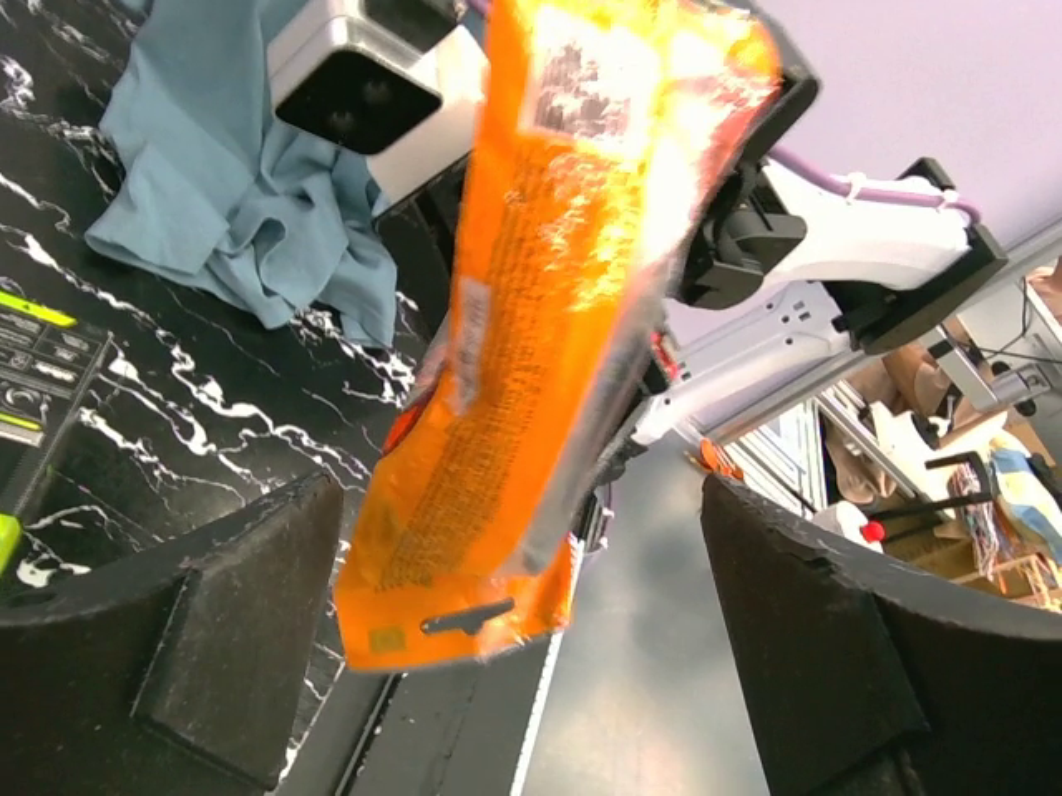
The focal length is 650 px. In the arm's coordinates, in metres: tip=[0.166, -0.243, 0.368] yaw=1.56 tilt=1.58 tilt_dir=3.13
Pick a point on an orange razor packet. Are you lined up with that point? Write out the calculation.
Orange razor packet: at (621, 108)
Where the gripper would land, going straight down: (525, 487)
Offset right in the picture ~ -0.032 m (as if seen from straight overhead; perspective puts the point's pixel right of the landing spot)
Offset up in the picture ~ 0.029 m
Picture right, in the arm's axes = (cos(yaw), sin(yaw)) = (cos(1.56), sin(1.56)) = (0.011, 1.000)
Picture up, in the arm's axes = (-sin(yaw), cos(yaw)) = (-1.000, 0.011)
Move = offset right * picture right + offset up * picture up = -0.032 * (0.011, 1.000) + 0.029 * (-1.000, 0.011) = (-0.029, -0.032) m
New position = tip + move = (0.166, -0.243) + (-0.029, -0.032) = (0.137, -0.275) m
Length of the move = sqrt((-0.029)**2 + (-0.032)**2) = 0.043 m
Lined up (within 0.02 m)? 0.043 >= 0.02, so no
